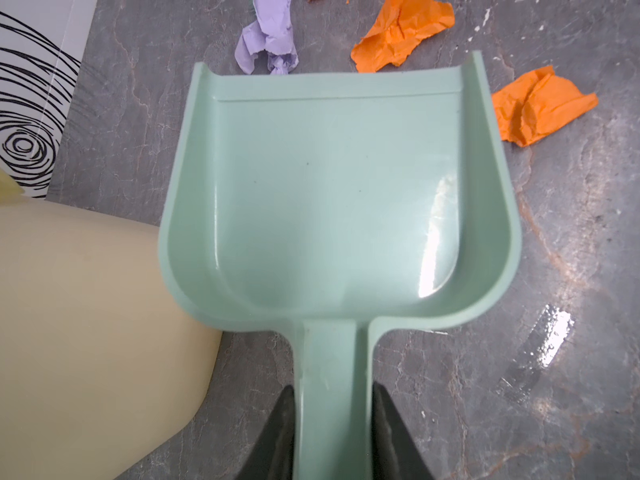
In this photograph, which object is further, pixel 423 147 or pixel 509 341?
pixel 509 341

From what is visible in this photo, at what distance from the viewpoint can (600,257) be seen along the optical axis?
0.170 m

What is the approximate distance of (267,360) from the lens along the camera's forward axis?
257 mm

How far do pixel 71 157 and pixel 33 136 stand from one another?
8.5cm

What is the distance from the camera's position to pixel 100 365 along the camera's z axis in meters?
0.164

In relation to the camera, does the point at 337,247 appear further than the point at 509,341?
No

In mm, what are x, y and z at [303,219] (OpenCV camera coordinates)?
(-8, -9, 133)

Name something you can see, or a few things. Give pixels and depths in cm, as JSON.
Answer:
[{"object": "mint-green dustpan", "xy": [336, 187], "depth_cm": 13.4}, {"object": "yellow liner", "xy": [57, 332], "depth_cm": 14.4}]

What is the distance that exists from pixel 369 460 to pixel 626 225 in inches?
8.70

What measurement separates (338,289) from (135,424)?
0.187m

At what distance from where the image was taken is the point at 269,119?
0.144 m

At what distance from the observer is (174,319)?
0.212 metres

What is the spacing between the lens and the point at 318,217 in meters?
0.132

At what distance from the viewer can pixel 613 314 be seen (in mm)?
165

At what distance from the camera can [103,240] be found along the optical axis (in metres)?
0.181

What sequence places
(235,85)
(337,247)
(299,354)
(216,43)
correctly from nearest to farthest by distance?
(299,354) < (337,247) < (235,85) < (216,43)

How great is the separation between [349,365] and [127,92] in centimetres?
44.6

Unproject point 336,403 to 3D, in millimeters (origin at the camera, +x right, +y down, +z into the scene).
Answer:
(5, 48, 83)
